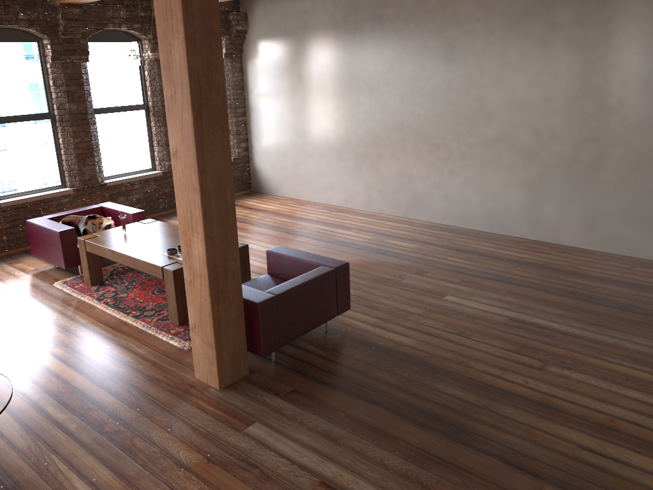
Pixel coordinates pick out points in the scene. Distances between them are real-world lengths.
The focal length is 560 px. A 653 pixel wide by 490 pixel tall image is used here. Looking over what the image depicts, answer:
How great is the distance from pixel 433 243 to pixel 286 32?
4.31 metres

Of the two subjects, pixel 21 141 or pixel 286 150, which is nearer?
pixel 21 141

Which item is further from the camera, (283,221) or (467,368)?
(283,221)

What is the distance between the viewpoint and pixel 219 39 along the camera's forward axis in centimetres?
365

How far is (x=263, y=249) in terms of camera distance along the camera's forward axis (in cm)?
719

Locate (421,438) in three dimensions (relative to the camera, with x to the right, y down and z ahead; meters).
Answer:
(0.59, 1.36, 3.52)

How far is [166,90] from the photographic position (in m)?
3.70

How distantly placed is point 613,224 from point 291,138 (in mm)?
5149

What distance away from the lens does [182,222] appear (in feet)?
12.9

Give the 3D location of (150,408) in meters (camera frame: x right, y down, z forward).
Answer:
(-1.23, 1.32, 3.94)

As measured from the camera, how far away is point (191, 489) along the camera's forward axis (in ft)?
10.4

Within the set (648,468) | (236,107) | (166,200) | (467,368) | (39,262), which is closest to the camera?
(648,468)

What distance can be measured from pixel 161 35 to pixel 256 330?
7.09ft

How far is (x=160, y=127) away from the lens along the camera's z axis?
29.2 ft

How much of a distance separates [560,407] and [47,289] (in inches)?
204

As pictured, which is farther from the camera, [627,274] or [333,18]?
[333,18]

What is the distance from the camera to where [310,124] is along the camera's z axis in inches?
363

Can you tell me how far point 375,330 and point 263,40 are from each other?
6185mm

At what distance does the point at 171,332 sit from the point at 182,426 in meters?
1.40

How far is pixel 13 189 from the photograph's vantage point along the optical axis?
7.50 metres

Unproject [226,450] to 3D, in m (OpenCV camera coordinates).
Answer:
(-0.61, 1.42, 3.47)

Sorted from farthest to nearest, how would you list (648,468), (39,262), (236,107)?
(236,107), (39,262), (648,468)

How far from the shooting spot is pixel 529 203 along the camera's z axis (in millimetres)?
7118
